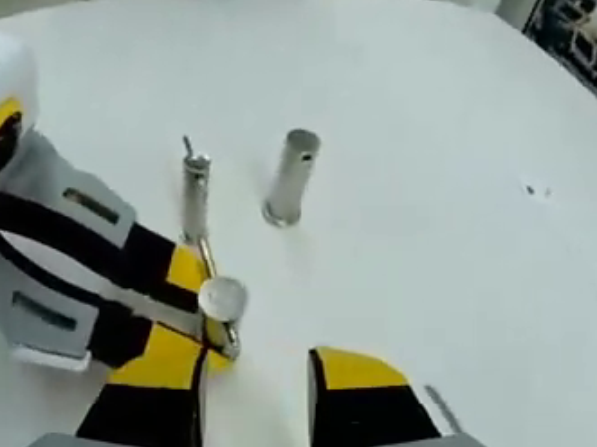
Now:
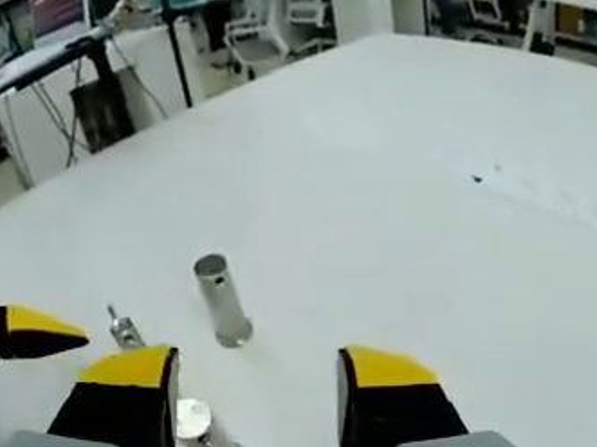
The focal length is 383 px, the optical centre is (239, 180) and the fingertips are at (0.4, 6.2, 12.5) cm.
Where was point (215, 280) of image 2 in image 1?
[302, 156]
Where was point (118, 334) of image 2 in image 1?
[191, 168]
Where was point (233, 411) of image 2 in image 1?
[258, 289]
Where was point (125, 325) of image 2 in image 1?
[201, 165]
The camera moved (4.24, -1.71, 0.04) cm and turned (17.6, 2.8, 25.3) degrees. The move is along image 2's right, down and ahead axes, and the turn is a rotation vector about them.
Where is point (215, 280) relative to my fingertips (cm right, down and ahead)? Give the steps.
Same point in image 1: (302, 156)
Lens distortion: small
Corrected for the turn = (302, 156) rotated by (-17.6, -2.8, -25.3) degrees = (294, 250)
Shift in x = 294 - 215 = 79 px
Pixels from centre = 294 - 239 = 55 px
Depth = (focal length · move right - pixels from centre · move ahead) / shift = (383 · 4.24 - 55 · 0.04) / 79 = (1623.92 - 2.2) / 79 = 1621.72 / 79 = 20.5 cm
Right of the camera = (x - centre x) · depth / focal length = (215 - 239) · 20.5 / 383 = -1.3 cm
Down from the camera = (y - centre y) · depth / focal length = (280 - 180) · 20.5 / 383 = 5.4 cm
From the fingertips = (right, down, depth) - fingertips = (-1.3, 5.4, 20.5) - (0.4, 6.2, 12.5) = (-1.7, -0.8, 8.0) cm
Is that point where the fingertips would close? no
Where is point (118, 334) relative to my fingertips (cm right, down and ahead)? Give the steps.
Same point in image 1: (191, 168)
Lens distortion: too large to triangulate
Depth by eye ≈ 17.8 cm
Right of the camera ≈ -6.2 cm
Down from the camera ≈ 7.9 cm
From the fingertips = (right, down, depth) - fingertips = (-6.2, 7.9, 17.8) - (0.4, 6.2, 12.5) = (-6.6, 1.7, 5.3) cm
Is that point where the fingertips would close? no
